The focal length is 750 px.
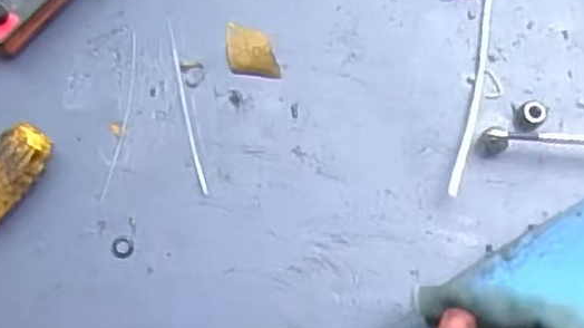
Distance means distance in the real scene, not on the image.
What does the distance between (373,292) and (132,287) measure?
0.445 ft

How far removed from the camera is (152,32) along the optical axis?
46.3 centimetres

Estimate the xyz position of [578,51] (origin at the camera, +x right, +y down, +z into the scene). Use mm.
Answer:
(181, -71, 473)

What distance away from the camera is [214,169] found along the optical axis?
1.454ft

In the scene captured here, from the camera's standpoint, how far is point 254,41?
456 millimetres

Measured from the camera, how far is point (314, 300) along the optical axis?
0.42m

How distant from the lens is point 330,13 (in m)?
0.47

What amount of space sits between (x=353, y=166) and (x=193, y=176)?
0.311 feet

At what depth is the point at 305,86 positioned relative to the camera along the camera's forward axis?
0.46 metres

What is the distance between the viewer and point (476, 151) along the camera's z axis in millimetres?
449

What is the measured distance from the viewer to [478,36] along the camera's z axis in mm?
472

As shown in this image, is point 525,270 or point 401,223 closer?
point 525,270

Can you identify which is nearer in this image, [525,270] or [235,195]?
[525,270]

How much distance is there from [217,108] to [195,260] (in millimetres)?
92

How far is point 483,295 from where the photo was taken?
35.8 centimetres

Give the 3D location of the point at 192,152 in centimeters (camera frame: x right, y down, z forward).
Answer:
(-5.9, -0.7, 44.5)

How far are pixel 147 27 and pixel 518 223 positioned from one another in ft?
0.83

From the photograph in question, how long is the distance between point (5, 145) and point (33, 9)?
86 millimetres

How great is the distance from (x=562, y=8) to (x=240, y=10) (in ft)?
0.68

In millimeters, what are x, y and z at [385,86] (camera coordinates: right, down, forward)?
(57, -48, 462)
